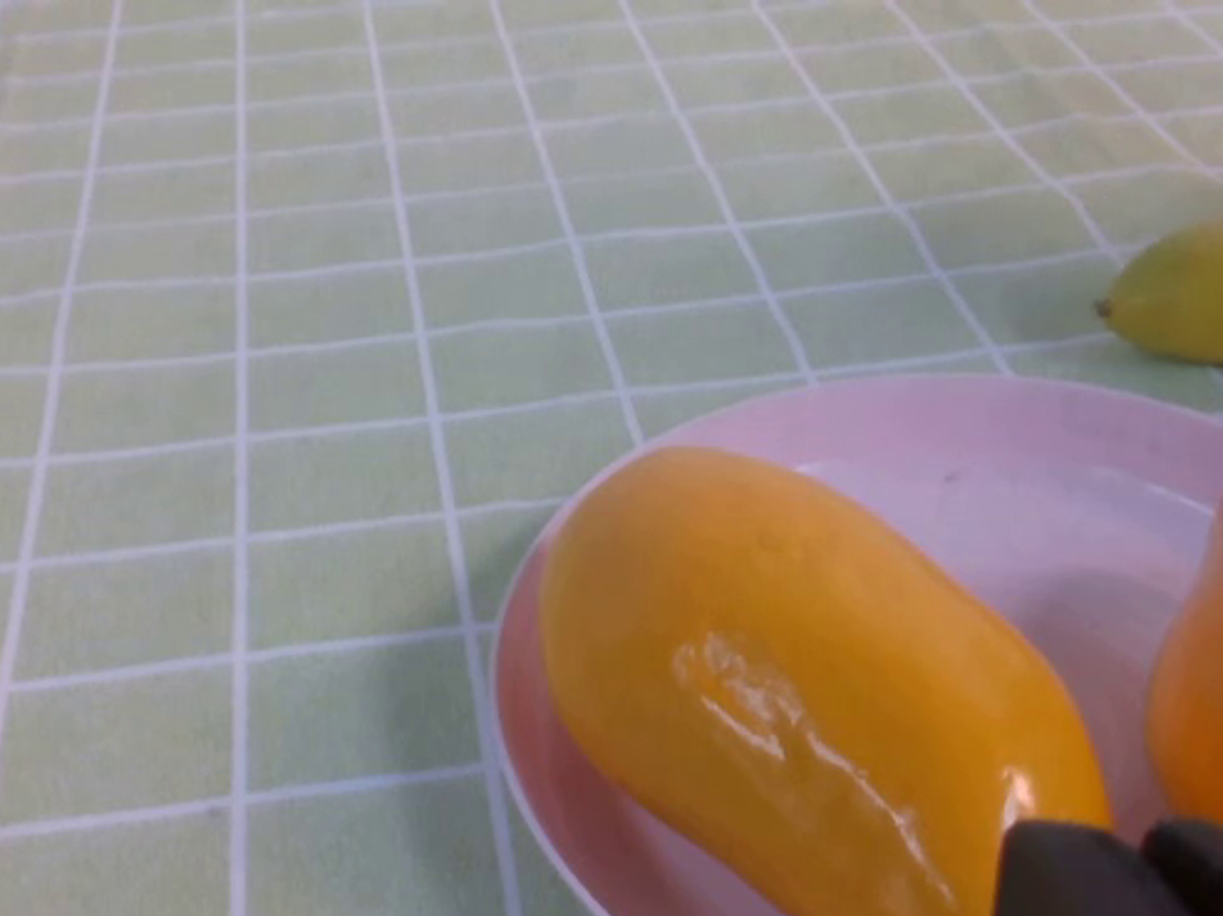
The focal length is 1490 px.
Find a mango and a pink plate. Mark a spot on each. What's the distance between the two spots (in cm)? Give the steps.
Mango: pixel (765, 664), depth: about 23.3 cm
Pink plate: pixel (1070, 497), depth: about 33.6 cm
Gap in the image plane: about 9.0 cm
Depth gap = 33.6 - 23.3 = 10.3 cm
Straight-line distance = sqrt(gap in the image plane^2 + depth gap^2) = sqrt(9.0^2 + 10.3^2) = 13.7 cm
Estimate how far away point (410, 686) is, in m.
0.307
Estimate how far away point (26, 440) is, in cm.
37.8
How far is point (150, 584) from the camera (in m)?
0.335
